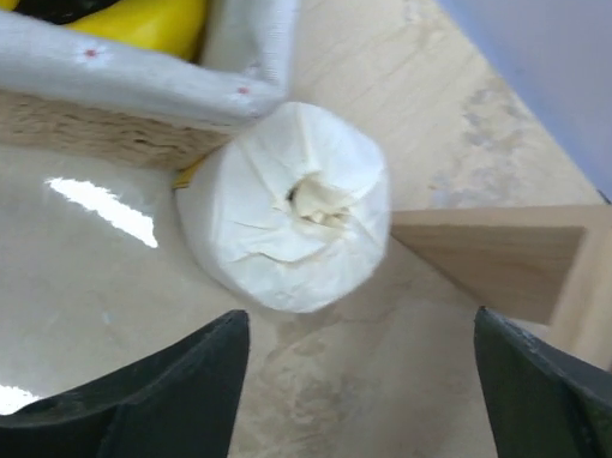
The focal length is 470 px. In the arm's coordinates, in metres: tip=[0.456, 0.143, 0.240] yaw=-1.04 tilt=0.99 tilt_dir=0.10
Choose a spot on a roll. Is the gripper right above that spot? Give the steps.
Roll: at (285, 205)
Where the gripper would land: (244, 289)
Error right in the picture ≈ 0.019 m
Error up in the picture ≈ 0.044 m
Picture right, in the arm's axes = (cos(yaw), sin(yaw)) = (cos(-1.04), sin(-1.04)) = (0.506, -0.862)
Picture up, in the arm's axes = (-sin(yaw), cos(yaw)) = (0.862, 0.506)
Move = error right × picture right + error up × picture up = 0.019 × (0.506, -0.862) + 0.044 × (0.862, 0.506) = (0.048, 0.006) m
Target = tip + move = (0.456, 0.143) + (0.048, 0.006) = (0.504, 0.149) m
Distance to move = √(0.048² + 0.006²) = 0.048 m
Lined up (within 0.02 m)? 0.048 ≥ 0.02, so no
